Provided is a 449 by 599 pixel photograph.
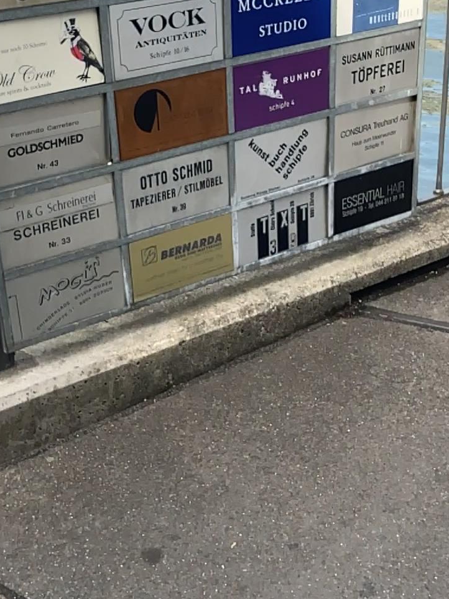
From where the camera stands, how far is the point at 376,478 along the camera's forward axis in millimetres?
2350

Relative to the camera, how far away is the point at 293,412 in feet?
8.59

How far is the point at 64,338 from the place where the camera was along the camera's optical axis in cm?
256

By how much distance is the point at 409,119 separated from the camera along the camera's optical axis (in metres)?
3.02

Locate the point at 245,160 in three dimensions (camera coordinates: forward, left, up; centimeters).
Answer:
(270, -6, 38)

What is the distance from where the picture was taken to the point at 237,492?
2.35 metres

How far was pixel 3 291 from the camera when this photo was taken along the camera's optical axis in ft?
7.76

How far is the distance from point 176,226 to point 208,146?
8.9 inches

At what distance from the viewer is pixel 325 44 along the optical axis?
270cm

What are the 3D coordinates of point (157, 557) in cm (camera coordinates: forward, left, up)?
(217, 14, -55)

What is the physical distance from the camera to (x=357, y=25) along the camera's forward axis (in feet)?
9.00

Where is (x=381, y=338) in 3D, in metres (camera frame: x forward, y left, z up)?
(2.89, -0.45, -0.11)

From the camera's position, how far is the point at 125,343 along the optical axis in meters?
2.67
